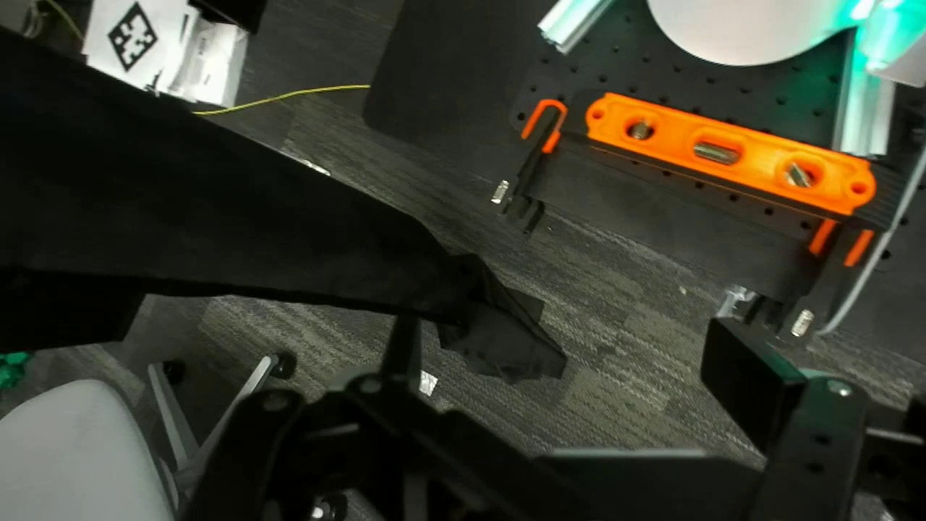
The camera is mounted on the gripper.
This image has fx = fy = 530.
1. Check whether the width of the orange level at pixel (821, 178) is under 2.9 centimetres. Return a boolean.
False
